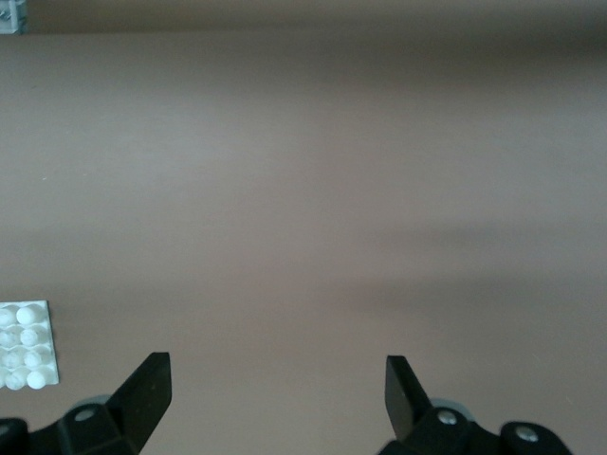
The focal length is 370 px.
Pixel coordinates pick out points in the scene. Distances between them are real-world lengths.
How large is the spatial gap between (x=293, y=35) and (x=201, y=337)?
432mm

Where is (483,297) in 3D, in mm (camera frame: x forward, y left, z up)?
(498, -242, -93)

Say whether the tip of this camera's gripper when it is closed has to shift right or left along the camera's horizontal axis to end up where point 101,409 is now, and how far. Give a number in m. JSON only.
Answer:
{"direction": "left", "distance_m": 0.049}

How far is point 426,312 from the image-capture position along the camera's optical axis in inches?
19.87

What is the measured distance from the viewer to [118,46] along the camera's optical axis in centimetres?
48.4

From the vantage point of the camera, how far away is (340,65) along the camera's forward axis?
1.553 ft

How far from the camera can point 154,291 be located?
521mm

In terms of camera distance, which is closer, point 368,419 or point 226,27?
point 226,27

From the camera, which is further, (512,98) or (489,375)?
(489,375)

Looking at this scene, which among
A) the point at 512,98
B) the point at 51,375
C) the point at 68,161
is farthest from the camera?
the point at 51,375

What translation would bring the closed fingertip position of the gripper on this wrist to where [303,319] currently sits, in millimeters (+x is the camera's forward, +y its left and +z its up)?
(352, -7, -68)

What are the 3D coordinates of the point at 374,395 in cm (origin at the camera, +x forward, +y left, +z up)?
(52.3, -9.8, -23.9)

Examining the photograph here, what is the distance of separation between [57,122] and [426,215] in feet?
1.704

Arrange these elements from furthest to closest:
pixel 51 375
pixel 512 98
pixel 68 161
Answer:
pixel 51 375
pixel 68 161
pixel 512 98

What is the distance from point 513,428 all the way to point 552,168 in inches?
18.93

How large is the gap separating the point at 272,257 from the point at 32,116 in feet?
1.260

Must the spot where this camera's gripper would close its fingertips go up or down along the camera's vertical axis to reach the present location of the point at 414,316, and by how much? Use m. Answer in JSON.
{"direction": "down", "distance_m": 0.061}

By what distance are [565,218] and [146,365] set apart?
21.10 inches

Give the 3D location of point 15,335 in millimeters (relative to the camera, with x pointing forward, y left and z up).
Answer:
(532, 425, -155)

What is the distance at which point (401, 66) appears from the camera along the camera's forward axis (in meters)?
0.470

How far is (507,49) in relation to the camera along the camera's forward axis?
461 mm

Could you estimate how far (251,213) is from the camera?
1.646 feet

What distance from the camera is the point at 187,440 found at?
1.791 feet

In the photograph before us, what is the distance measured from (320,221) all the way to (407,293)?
0.155 meters

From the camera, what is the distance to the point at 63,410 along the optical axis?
0.550m

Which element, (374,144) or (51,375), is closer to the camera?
(374,144)

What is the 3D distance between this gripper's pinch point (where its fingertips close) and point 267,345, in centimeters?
37.7
